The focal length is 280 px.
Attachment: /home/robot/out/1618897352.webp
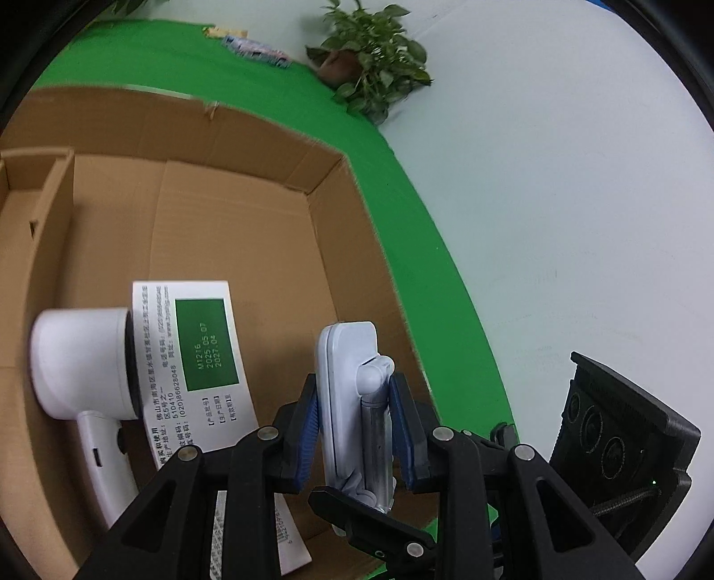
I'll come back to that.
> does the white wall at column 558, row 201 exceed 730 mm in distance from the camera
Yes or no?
No.
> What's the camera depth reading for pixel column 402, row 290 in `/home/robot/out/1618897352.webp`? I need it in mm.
About 389 mm.
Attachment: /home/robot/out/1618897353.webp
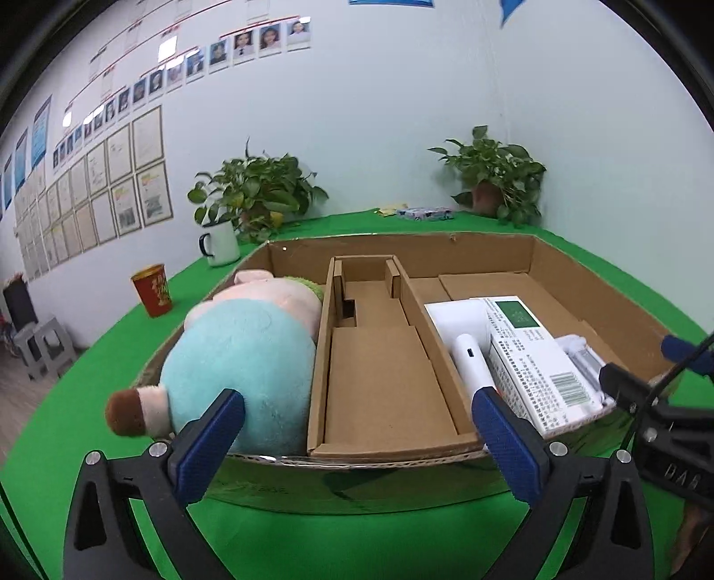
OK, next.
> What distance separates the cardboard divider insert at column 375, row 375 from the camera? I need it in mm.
About 173 mm.
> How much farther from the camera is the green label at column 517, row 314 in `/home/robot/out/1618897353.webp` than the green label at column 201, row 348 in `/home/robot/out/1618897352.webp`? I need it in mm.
106 mm.
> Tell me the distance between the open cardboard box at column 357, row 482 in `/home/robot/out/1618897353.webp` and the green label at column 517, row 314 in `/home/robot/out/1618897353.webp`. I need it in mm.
About 216 mm.
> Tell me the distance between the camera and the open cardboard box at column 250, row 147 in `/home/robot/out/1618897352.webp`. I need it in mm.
About 220 mm.
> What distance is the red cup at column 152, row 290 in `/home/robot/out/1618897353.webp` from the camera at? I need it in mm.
About 385 mm.
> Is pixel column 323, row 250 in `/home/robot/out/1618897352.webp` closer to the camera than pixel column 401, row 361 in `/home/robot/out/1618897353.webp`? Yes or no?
No.
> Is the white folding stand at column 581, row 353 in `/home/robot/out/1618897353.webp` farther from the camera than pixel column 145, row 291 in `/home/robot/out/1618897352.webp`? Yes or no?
Yes.
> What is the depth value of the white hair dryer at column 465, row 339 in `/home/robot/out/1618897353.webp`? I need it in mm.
About 208 mm.
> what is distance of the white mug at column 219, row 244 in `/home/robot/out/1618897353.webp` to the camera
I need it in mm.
About 606 mm.
